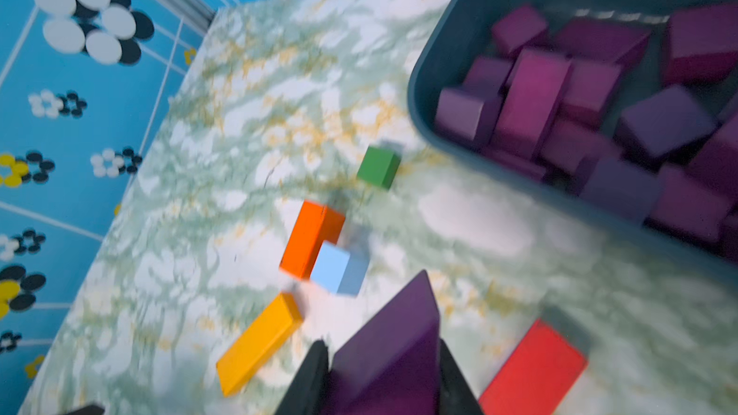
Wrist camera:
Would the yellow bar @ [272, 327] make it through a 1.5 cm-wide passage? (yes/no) no
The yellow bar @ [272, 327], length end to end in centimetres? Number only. 9.2
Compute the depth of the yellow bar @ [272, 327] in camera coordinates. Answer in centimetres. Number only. 26.4
